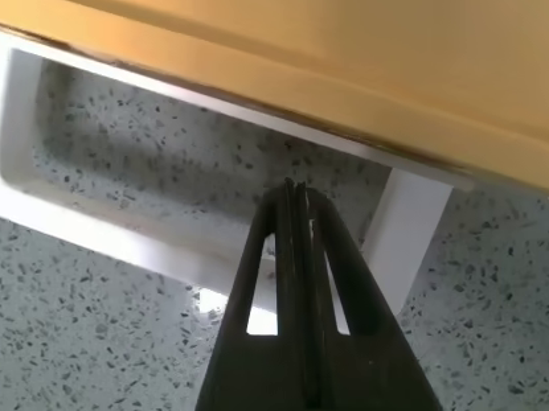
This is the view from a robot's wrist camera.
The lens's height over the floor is 164 mm.
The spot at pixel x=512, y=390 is 0 mm above the floor.
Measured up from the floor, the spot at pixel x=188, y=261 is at 43 mm.
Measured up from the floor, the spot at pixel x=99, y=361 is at 0 mm.
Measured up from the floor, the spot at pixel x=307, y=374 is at 99 mm.
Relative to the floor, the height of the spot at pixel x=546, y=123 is 76 mm.
